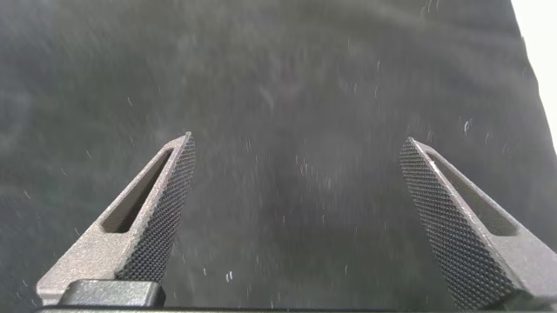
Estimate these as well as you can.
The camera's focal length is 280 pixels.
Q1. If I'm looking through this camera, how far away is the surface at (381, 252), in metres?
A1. 0.198 m

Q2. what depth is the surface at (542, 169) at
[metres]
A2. 0.247 m

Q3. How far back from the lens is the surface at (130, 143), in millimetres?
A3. 206 mm

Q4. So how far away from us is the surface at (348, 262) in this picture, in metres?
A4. 0.193 m

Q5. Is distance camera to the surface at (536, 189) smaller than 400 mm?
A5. yep

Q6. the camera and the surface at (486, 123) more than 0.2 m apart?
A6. yep

